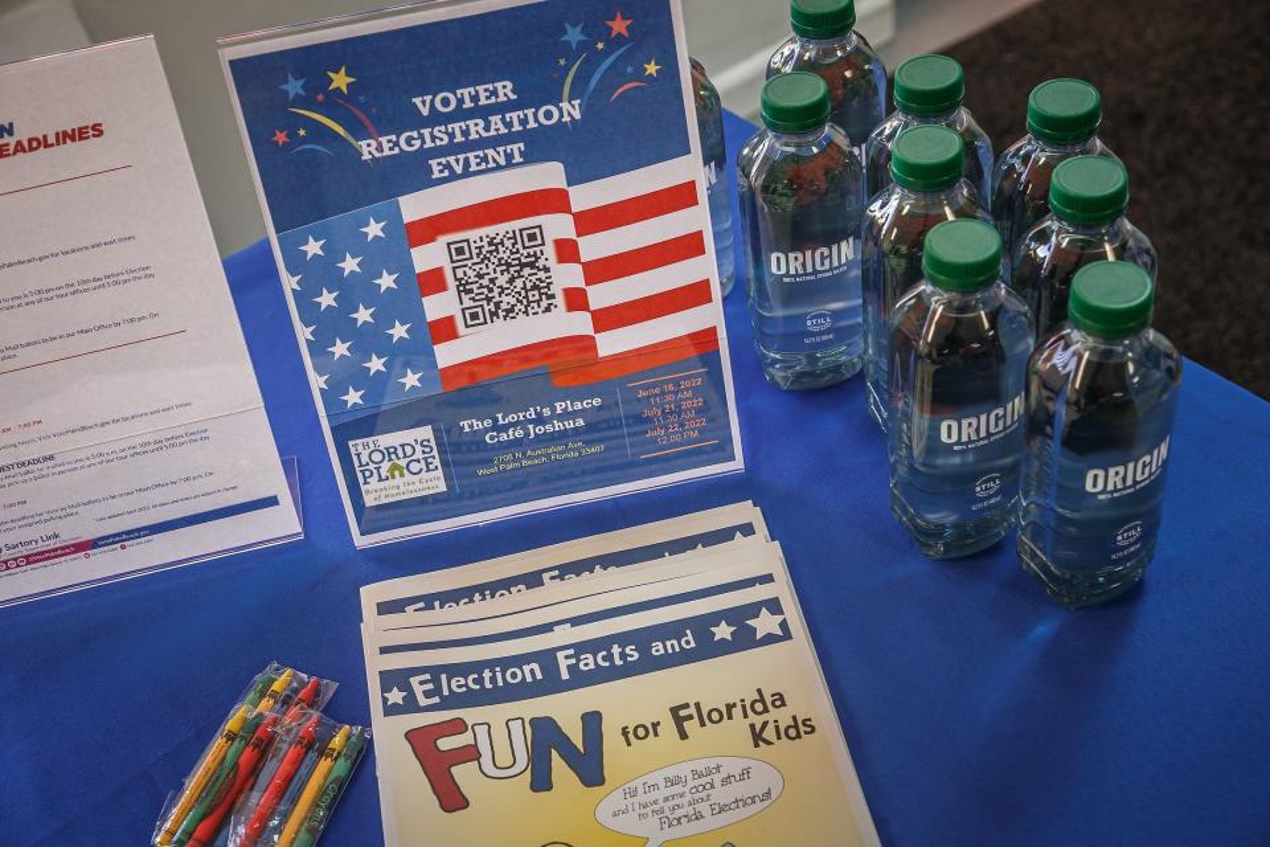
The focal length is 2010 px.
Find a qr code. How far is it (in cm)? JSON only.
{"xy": [502, 277], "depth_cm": 102.5}
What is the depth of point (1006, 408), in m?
0.952
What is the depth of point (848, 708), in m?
0.951
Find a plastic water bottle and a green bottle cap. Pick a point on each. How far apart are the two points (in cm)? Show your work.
Plastic water bottle: pixel (1097, 440), depth ≈ 91.2 cm
Green bottle cap: pixel (1111, 299), depth ≈ 87.9 cm
Difference across the image ≈ 6.2 cm
Depth difference = 91.2 − 87.9 = 3.3 cm
Distance = √(difference across the image² + depth difference²) = √(6.2² + 3.3²) = 7.0 cm
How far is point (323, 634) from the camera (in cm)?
102.9
